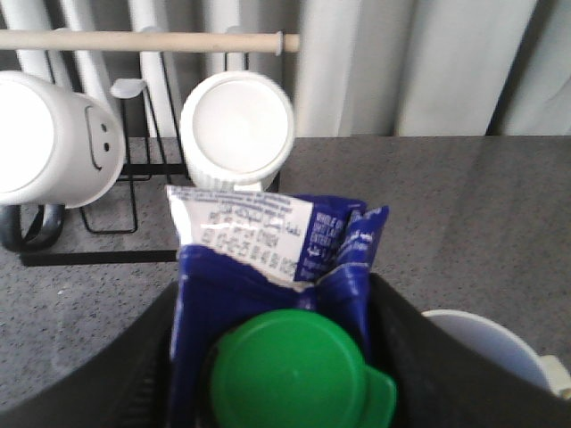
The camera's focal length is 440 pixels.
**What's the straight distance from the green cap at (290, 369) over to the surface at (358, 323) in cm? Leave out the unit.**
2.1

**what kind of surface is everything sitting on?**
it's a dark grey countertop with a speckled pattern.

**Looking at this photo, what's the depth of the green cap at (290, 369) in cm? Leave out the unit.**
8.1

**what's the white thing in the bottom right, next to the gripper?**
a white cup

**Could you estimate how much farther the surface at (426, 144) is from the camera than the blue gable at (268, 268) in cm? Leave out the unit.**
44.3

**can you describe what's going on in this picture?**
a carton-like item with a blue and white top and a round green cap is right in front of the camera, between blurry dark gripper fingers. behind it, white cups hang on a black wire rack with a wooden rail, and another white cup sits off to the lower right. the background is a pale, ridged surface.

